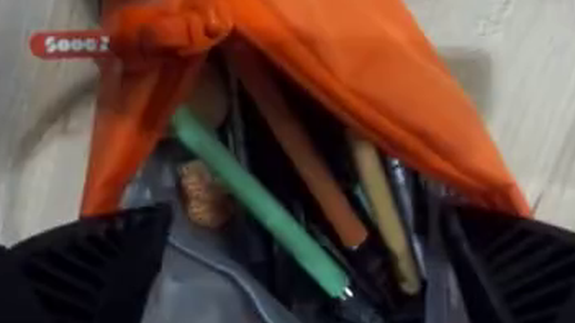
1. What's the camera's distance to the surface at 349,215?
22.4 cm
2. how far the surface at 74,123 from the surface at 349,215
12.6 cm
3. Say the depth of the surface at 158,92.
20.0 cm
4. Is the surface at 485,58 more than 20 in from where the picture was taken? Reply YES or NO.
NO
